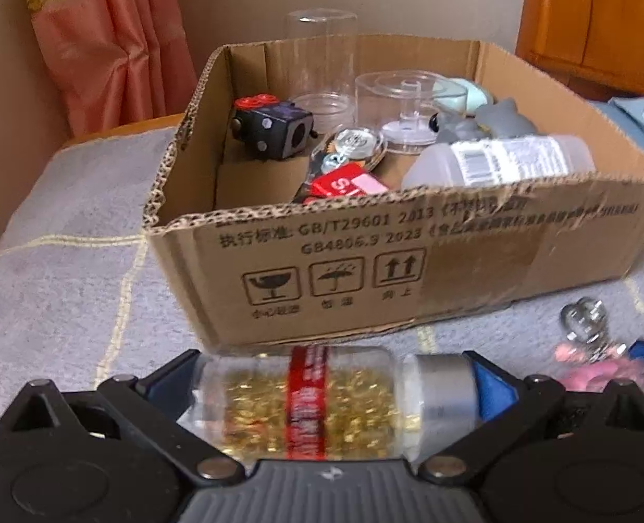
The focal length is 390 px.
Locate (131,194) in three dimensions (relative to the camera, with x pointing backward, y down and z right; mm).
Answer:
(-254, -49, -138)

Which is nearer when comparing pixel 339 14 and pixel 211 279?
pixel 211 279

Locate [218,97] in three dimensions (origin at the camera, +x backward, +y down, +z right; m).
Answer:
(-0.255, -0.117, -0.075)

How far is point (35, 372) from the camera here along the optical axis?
0.16 meters

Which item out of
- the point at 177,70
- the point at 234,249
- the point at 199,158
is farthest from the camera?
the point at 177,70

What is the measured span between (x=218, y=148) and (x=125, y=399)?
0.20 metres

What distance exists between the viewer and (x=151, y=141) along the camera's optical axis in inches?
11.99

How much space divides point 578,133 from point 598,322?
130 mm

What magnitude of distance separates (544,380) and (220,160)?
0.23m

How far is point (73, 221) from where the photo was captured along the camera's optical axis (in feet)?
0.77

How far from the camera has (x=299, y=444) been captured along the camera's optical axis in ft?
0.36

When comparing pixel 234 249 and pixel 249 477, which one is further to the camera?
pixel 234 249

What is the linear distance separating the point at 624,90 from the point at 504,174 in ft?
2.71

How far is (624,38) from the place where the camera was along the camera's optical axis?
1.739 ft

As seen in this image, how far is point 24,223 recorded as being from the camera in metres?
0.24

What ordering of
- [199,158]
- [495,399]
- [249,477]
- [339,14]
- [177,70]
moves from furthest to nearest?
[177,70]
[339,14]
[199,158]
[495,399]
[249,477]

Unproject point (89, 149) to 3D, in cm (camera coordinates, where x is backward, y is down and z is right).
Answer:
(-30.9, -10.5, -22.0)

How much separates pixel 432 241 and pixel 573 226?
0.234ft

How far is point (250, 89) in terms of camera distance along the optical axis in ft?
1.04

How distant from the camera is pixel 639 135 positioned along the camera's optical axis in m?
0.54

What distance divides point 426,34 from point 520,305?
2.593 feet

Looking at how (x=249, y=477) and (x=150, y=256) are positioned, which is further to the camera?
(x=150, y=256)

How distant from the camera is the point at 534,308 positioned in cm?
18.3
